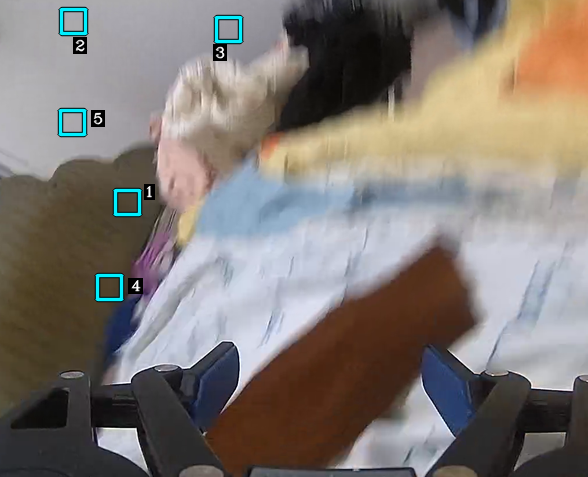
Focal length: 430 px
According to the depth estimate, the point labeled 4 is 169cm from the camera.
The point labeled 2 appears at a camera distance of 189cm.
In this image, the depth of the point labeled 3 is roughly 191cm.
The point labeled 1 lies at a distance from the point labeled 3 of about 96cm.
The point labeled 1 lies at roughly 199cm from the camera.
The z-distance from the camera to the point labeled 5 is 208cm.
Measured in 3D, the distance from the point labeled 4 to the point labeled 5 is 101cm.
